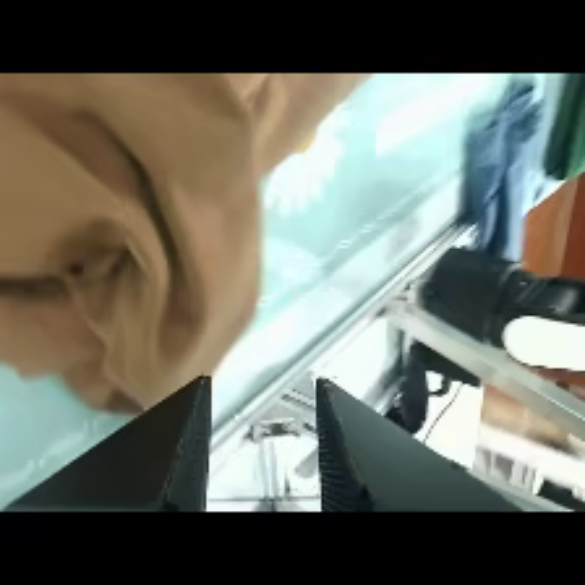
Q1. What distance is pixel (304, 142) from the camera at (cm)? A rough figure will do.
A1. 43 cm

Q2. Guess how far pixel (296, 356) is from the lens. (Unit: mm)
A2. 505 mm

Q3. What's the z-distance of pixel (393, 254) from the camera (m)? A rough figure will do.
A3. 0.60 m

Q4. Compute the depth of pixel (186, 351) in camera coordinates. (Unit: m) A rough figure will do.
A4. 0.39 m

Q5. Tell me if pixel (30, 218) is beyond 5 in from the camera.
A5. yes

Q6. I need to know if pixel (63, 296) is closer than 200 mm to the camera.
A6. no

